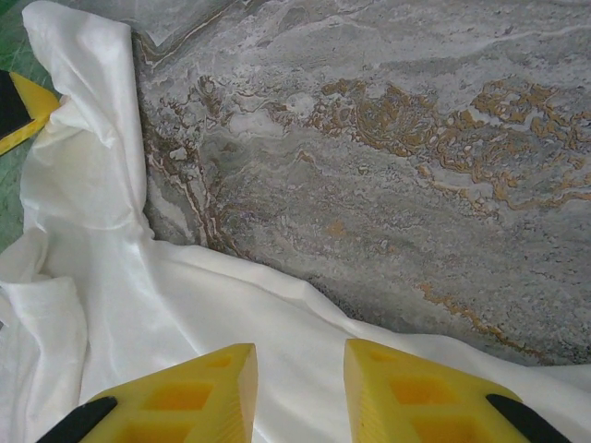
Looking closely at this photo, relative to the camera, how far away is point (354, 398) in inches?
3.24

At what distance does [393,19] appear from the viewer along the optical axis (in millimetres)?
155

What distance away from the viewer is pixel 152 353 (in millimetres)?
217

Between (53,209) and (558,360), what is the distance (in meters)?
0.343

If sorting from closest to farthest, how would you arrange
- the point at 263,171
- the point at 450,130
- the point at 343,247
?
1. the point at 450,130
2. the point at 343,247
3. the point at 263,171

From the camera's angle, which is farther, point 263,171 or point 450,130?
point 263,171

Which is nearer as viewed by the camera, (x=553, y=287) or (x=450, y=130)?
(x=553, y=287)

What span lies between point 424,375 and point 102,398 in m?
0.061

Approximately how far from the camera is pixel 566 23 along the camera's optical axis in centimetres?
12.2

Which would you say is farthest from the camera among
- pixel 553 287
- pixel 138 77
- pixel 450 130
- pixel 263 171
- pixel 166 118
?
pixel 138 77

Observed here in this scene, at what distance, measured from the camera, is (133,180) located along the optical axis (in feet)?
0.797

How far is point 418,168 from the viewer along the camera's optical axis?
0.146 meters

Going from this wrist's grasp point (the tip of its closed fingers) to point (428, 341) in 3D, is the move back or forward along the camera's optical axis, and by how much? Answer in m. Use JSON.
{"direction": "forward", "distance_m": 0.043}

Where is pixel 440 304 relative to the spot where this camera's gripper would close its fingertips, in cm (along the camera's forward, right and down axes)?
(4.6, 5.4, -0.4)

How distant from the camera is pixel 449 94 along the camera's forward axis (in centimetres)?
14.1

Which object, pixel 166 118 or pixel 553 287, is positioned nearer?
pixel 553 287

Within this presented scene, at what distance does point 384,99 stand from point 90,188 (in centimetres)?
23.0

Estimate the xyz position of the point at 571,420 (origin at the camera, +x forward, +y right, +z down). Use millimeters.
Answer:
(109, 84, 61)

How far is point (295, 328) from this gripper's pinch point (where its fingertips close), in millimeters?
75

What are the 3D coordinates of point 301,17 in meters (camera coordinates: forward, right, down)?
(0.182, 0.002, -0.104)

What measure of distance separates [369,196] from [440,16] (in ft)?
0.255

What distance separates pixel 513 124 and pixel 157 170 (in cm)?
20.5

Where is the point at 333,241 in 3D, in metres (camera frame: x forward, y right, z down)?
(0.166, 0.017, 0.009)

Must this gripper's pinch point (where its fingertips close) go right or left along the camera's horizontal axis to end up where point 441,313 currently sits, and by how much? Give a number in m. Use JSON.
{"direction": "right", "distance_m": 0.055}

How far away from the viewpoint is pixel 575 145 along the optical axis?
0.389 ft

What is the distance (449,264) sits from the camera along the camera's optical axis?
0.453ft

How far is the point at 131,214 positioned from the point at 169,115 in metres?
0.070
